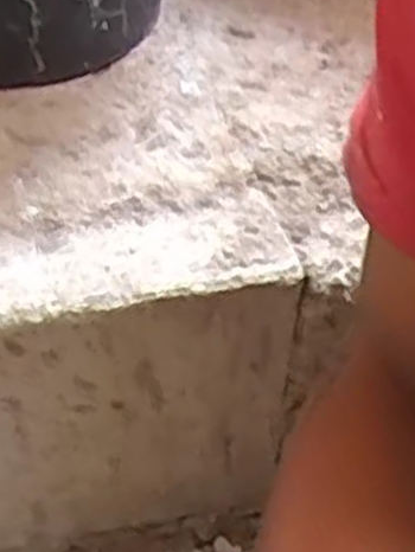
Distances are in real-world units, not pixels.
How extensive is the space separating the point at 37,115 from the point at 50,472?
0.688 feet

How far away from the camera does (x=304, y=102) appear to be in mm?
585

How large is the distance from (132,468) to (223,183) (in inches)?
6.85

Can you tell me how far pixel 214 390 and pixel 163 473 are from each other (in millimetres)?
74

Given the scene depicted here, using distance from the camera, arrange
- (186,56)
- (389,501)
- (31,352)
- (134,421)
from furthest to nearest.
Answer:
(186,56) → (134,421) → (31,352) → (389,501)

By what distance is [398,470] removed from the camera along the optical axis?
385mm

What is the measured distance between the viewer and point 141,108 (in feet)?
1.891

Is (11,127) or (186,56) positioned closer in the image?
(11,127)

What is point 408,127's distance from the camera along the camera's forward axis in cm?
32.9

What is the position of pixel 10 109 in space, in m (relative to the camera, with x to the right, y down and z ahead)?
(-0.120, -0.101, 0.564)

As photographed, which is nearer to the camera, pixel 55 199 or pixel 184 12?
pixel 55 199

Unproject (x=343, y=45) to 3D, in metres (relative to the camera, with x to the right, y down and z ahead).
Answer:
(0.089, -0.151, 0.621)

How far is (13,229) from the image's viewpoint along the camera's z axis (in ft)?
1.645

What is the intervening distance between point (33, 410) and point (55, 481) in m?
0.068

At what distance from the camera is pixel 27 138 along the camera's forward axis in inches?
21.50

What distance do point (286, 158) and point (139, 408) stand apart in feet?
0.528

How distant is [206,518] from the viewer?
0.621 meters

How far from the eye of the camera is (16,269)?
481 mm

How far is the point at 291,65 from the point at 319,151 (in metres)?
0.089

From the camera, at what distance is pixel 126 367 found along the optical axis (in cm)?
49.8

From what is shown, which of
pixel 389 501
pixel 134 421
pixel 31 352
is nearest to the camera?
pixel 389 501

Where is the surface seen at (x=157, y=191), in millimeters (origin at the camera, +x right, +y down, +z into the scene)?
(-28, -47, 524)

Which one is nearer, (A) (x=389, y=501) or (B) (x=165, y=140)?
(A) (x=389, y=501)
